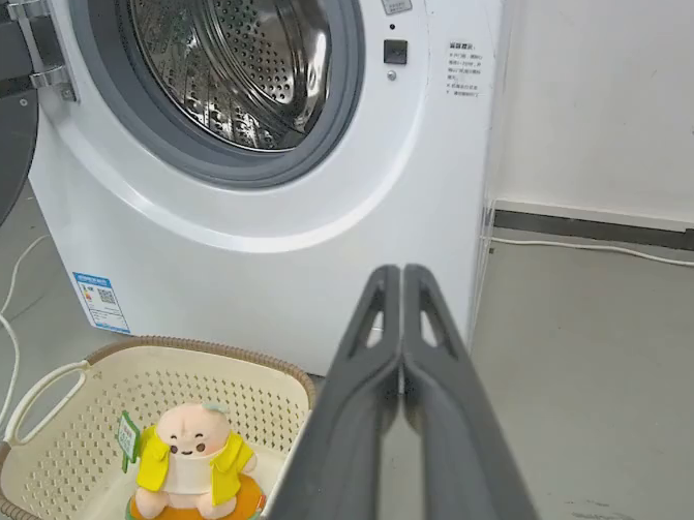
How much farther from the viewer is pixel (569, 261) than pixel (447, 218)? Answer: 0.483m
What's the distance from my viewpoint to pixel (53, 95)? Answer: 0.640m
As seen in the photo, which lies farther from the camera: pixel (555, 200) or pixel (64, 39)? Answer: pixel (555, 200)
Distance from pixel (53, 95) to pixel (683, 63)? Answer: 0.974m
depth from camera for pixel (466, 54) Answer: 0.434m
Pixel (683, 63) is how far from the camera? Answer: 0.826m
